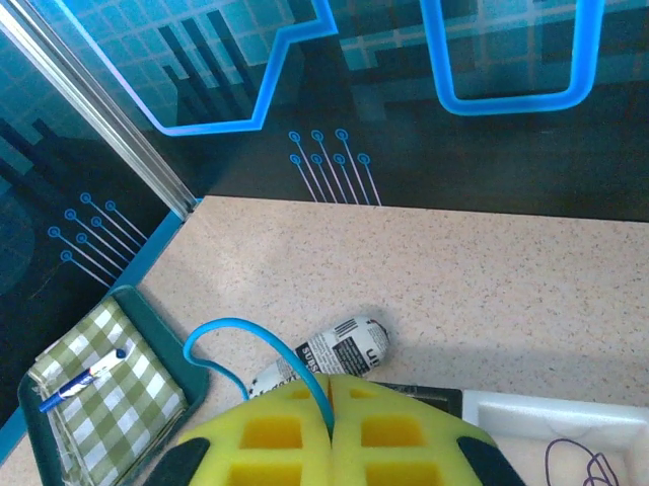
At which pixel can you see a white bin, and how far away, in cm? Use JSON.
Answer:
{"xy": [527, 410], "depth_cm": 27.4}

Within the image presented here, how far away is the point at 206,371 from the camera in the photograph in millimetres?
487

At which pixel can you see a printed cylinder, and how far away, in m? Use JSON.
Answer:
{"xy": [340, 352], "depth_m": 0.403}

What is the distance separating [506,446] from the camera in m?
0.328

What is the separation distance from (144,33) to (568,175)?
0.525 m

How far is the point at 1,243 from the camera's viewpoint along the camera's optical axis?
1.839 ft

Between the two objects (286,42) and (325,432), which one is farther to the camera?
(286,42)

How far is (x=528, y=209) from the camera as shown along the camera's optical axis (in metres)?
0.460

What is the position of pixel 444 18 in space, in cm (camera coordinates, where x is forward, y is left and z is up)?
(33.7, -10.2, 19.6)

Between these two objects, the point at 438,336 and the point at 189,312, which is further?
the point at 189,312

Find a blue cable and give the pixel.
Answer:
[234, 323]

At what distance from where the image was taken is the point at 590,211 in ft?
1.399

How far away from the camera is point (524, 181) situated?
432mm

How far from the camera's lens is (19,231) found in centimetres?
57.8

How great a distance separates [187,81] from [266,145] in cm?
13.3

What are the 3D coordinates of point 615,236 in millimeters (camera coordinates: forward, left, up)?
(411, -303, 11)

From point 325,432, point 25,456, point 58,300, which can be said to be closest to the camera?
point 325,432

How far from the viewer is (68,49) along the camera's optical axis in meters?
0.579

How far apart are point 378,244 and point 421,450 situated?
0.469 meters

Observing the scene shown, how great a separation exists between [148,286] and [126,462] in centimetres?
28.2
